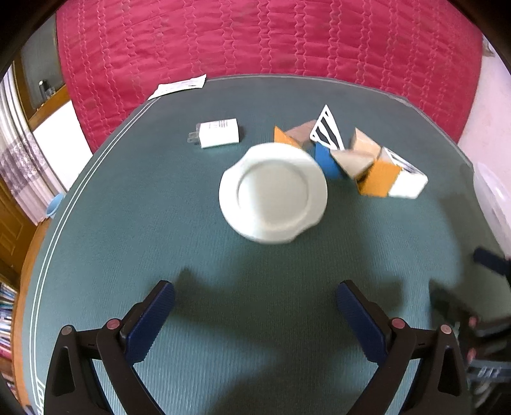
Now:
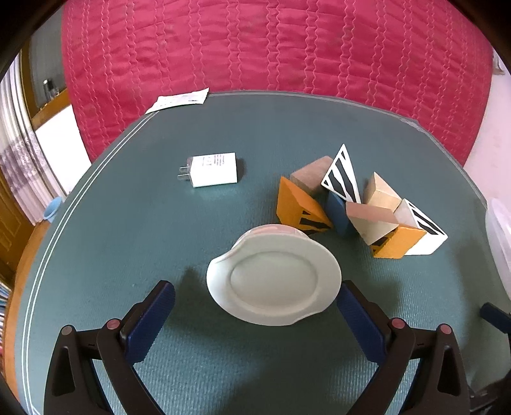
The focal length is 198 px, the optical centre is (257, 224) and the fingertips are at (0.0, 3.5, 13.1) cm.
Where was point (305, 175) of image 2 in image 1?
[296, 132]
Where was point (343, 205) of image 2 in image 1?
[328, 151]
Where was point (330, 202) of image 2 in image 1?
[318, 151]
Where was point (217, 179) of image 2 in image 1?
[222, 140]
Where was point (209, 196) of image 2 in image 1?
[215, 153]
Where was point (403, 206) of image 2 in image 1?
[383, 152]
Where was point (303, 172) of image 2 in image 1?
[294, 131]
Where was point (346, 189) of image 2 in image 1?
[331, 139]
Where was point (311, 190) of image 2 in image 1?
[302, 144]
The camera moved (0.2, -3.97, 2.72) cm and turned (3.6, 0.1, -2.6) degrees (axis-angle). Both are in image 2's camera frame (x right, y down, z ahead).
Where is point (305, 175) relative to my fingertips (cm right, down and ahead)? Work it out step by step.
Same point in image 1: (296, 132)
Lens distortion: too large to triangulate
Depth by eye ≈ 17.6 cm
Right of the camera ≈ 4.5 cm
Down from the camera ≈ -4.6 cm
From the fingertips = (right, down, depth) − fingertips = (4.5, -4.6, 17.6) − (0.0, 3.5, 13.1) = (4.5, -8.1, 4.5) cm
Between the fingers? no
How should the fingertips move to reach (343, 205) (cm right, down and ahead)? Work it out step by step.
Same point in image 1: (328, 151)
Lens distortion: too large to triangulate
Depth by eye ≈ 13.7 cm
Right of the camera ≈ 6.4 cm
Down from the camera ≈ -1.5 cm
From the fingertips = (right, down, depth) − fingertips = (6.4, -1.5, 13.7) − (0.0, 3.5, 13.1) = (6.4, -5.0, 0.6) cm
Between the fingers? no
